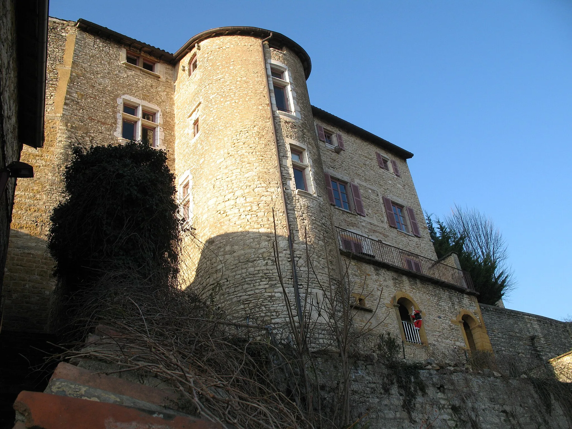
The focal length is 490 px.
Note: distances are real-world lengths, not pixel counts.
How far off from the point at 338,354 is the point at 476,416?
3097 millimetres

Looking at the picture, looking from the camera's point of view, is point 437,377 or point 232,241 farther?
point 232,241

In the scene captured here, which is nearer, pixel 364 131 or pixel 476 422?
pixel 476 422

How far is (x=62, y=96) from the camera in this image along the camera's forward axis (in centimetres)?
1395

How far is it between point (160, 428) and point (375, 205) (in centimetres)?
1394

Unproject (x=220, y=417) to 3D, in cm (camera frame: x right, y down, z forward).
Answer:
(-61, 189, 458)

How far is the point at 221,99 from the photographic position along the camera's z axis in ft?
42.8

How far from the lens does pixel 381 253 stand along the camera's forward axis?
14.9 m

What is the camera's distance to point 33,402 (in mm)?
3754

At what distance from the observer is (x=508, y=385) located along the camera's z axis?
10.1 metres

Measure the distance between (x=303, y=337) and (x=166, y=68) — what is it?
13.2 meters

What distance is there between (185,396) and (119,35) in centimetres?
1427

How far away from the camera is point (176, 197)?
12.9m

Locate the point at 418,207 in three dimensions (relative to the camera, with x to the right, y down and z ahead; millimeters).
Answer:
(5140, -276, 19125)

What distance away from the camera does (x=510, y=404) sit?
9.84 m

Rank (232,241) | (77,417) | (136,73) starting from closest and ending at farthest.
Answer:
1. (77,417)
2. (232,241)
3. (136,73)

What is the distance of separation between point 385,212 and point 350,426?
1249 cm

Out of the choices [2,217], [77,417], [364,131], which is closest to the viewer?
[77,417]

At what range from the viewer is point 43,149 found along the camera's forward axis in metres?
12.8

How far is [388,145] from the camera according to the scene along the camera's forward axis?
65.1 ft

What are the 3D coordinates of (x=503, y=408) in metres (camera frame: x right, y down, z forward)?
(4.25, 3.79, 9.66)

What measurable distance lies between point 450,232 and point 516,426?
1635 cm

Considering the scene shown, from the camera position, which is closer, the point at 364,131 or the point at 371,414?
the point at 371,414
